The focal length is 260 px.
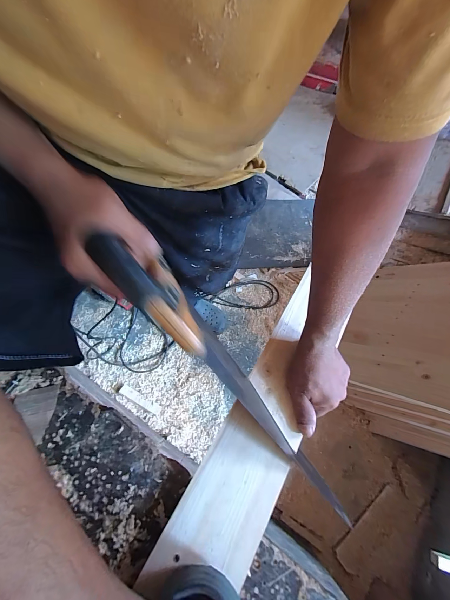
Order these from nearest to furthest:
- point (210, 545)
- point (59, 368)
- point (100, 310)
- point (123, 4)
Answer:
point (123, 4) → point (210, 545) → point (59, 368) → point (100, 310)

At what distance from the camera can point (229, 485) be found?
306 mm

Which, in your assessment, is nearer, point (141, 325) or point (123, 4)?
point (123, 4)

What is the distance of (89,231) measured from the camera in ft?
0.67

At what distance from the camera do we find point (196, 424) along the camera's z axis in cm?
101.1

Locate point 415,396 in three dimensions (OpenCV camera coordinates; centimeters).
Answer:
(57.1, 28.8, 76.4)

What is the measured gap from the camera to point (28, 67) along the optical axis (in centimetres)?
17.4

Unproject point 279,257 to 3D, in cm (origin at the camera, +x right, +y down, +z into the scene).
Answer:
(28.9, -22.5, 136.0)

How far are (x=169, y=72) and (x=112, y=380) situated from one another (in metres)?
1.09

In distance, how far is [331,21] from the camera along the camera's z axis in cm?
16.1

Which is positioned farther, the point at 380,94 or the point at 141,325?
the point at 141,325

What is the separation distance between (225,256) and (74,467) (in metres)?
0.43

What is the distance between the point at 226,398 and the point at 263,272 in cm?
64.2

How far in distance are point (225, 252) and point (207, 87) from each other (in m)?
0.36

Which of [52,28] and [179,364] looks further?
[179,364]

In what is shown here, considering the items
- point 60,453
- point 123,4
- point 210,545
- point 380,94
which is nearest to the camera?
point 123,4

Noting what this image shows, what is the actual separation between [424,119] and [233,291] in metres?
1.10

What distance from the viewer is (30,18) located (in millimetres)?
148

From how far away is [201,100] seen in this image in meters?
0.20

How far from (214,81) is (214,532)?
1.418 ft

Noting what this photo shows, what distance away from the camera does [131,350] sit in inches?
43.99

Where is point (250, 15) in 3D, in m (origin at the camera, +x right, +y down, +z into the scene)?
(0.014, -0.162, 0.145)

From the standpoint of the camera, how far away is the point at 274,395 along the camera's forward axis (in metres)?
0.36
